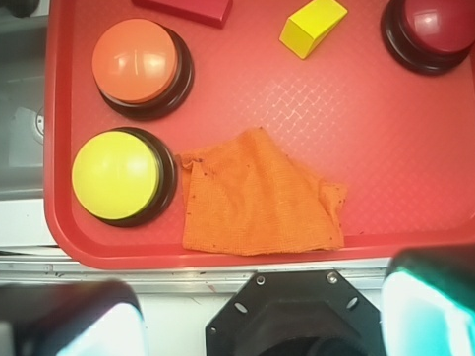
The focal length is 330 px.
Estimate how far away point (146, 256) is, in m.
0.274
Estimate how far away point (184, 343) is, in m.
0.284
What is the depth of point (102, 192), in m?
0.249
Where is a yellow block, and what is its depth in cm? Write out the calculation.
Pixel: (306, 29)
Endpoints: (297, 10), (325, 36)
Span in the image = √((325 - 297)² + (36 - 10)²) = 38 px
True span ≈ 3.2 cm
Distance = focal length × true span / span in the image = 330 × 3.2 / 38 = 27.8 cm
